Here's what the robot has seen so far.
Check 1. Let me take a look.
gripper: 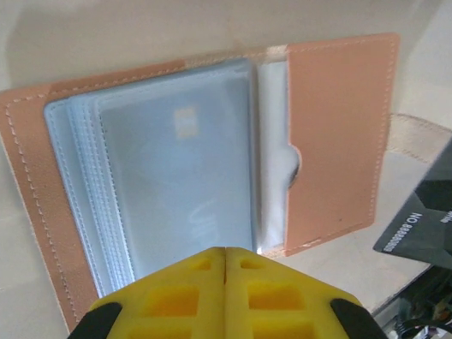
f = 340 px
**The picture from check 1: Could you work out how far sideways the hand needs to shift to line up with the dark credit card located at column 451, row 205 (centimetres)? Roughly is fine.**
7 centimetres to the right

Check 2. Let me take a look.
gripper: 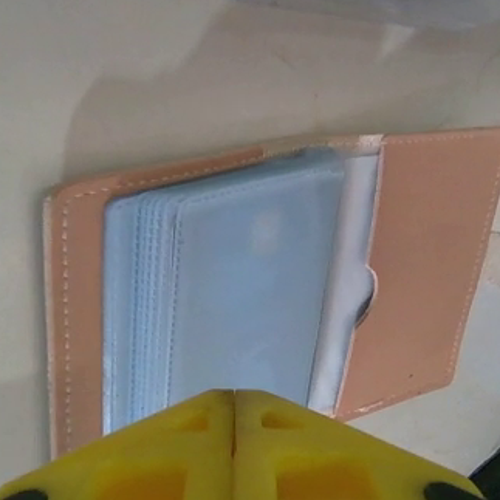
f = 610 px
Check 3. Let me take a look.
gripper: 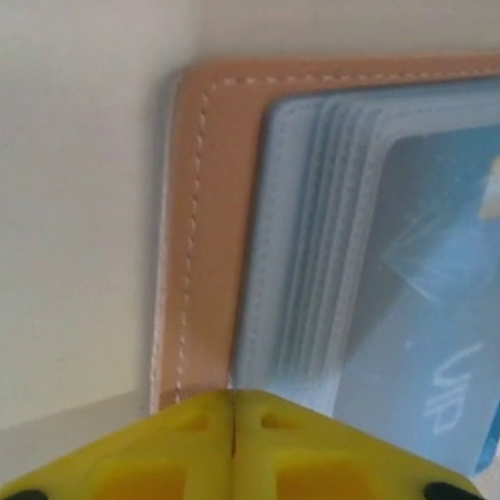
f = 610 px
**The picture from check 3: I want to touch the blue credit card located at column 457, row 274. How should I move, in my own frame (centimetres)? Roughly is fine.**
4 centimetres to the right / 2 centimetres up / 1 centimetre forward

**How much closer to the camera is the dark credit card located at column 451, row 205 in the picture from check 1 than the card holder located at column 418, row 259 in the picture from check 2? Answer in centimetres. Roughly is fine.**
10 centimetres

